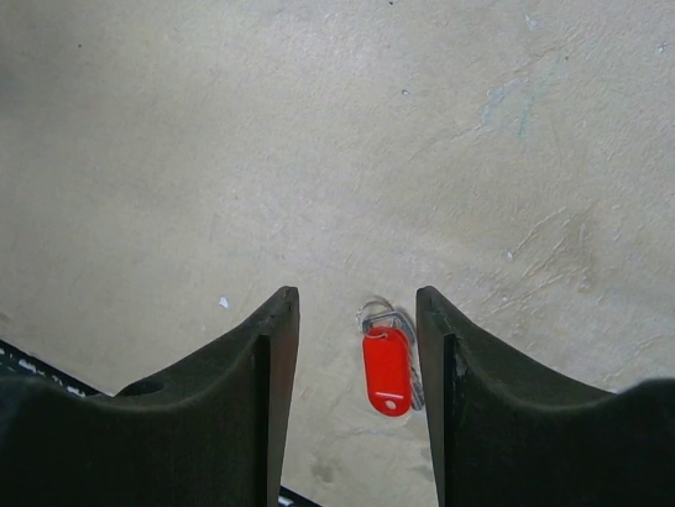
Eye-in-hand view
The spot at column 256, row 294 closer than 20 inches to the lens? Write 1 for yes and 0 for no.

1

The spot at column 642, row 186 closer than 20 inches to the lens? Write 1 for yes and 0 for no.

1

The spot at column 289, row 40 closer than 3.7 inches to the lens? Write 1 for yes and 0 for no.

0

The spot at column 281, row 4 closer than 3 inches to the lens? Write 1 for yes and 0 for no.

0

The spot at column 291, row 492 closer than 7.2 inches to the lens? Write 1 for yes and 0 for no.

0

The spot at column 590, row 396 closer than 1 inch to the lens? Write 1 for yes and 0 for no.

0

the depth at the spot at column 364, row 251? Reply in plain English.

Looks like 8.8 inches.

